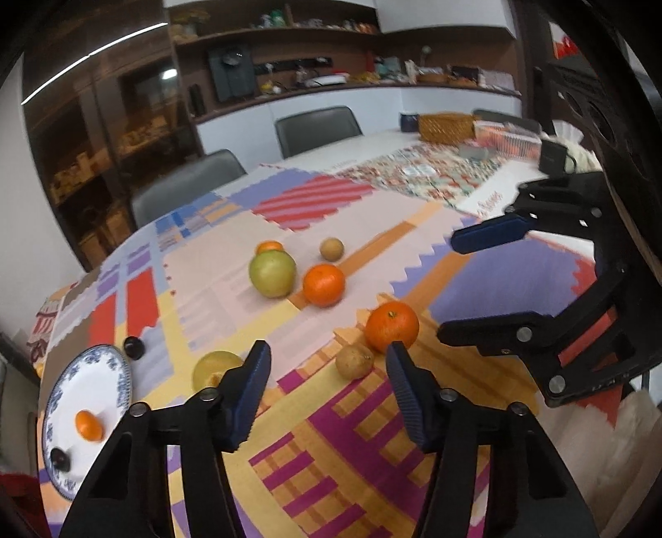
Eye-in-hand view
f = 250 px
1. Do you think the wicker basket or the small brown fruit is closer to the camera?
the small brown fruit
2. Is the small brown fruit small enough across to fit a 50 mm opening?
yes
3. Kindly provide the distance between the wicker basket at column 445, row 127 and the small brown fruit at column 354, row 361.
777 mm
